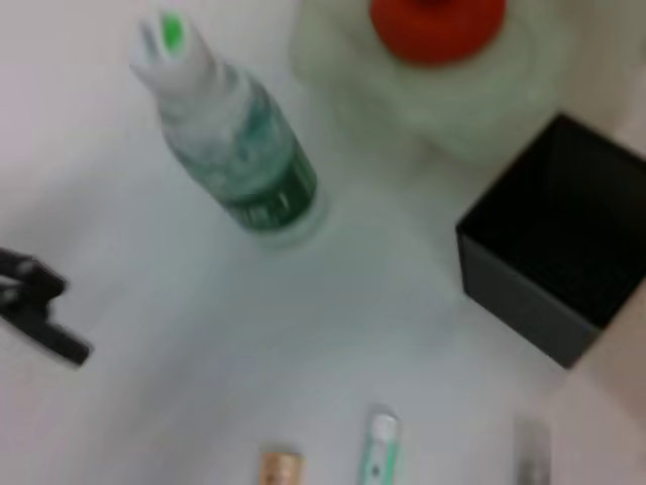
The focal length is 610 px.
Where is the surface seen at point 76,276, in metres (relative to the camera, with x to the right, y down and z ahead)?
(-0.180, 0.023, 0.436)

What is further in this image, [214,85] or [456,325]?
[456,325]

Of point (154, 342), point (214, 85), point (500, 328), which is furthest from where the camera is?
point (154, 342)

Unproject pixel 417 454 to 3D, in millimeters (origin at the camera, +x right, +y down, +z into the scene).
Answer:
(48, 115, 335)

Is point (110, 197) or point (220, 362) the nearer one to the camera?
point (220, 362)

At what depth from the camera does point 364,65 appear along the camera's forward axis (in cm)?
43.3

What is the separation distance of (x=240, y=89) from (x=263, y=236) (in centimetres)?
11.3

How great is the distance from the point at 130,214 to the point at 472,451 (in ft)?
0.927

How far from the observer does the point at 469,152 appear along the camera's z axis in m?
0.398

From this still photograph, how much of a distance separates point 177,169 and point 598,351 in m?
0.305

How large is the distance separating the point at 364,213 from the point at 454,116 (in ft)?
0.293

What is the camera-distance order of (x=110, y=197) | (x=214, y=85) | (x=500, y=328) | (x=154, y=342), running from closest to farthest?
(x=214, y=85) → (x=500, y=328) → (x=154, y=342) → (x=110, y=197)

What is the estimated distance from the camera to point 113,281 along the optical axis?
0.426m

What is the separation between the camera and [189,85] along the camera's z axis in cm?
26.2

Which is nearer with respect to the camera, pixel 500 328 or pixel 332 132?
pixel 500 328

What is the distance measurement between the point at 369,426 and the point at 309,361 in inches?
2.09

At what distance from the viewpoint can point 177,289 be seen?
41.1 centimetres

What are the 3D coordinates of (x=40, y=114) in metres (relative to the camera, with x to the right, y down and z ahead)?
(-0.240, -0.107, 0.513)

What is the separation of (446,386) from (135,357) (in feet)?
0.653

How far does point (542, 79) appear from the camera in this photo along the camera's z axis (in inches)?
16.04

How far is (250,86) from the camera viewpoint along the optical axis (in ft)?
1.003

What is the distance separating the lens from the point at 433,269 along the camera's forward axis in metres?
0.374

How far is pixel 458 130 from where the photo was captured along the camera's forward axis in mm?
405
